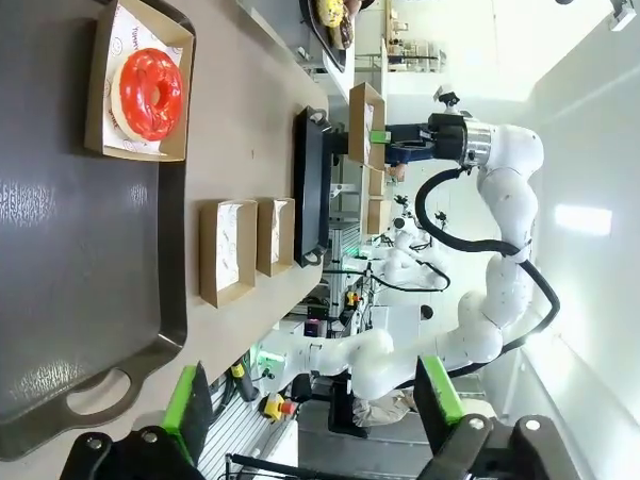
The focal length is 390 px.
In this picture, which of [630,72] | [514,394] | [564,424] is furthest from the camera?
[514,394]

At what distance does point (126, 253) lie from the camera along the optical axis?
360 millimetres

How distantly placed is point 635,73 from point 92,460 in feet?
10.203

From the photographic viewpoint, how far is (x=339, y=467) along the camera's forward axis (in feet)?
12.613

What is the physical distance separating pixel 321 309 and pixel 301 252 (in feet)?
6.381

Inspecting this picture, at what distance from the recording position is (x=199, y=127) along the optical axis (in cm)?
49.5

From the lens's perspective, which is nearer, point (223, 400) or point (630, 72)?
point (223, 400)

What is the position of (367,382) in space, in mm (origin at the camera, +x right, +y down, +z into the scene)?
(133, 396, 1019)

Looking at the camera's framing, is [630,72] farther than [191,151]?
Yes

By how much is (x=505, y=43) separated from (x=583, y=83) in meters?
1.768

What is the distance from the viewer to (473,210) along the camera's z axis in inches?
182.69

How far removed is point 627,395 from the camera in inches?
70.79

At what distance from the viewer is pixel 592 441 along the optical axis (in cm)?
206.7

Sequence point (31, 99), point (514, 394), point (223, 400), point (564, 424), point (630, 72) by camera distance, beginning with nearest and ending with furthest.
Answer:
point (31, 99) < point (223, 400) < point (630, 72) < point (564, 424) < point (514, 394)

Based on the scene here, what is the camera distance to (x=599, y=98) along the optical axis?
243.9 centimetres

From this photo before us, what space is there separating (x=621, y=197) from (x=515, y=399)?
267.6 cm

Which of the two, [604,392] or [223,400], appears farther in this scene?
[604,392]

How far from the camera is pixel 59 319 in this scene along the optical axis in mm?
270

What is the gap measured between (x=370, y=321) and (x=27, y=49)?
10.104 feet

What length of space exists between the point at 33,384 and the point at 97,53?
0.913 feet

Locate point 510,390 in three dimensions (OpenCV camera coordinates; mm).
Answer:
(2370, 1864, 4157)

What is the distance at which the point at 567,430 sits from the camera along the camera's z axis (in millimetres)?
2500

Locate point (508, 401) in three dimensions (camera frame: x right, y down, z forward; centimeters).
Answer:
(231.1, 198.1, 406.5)
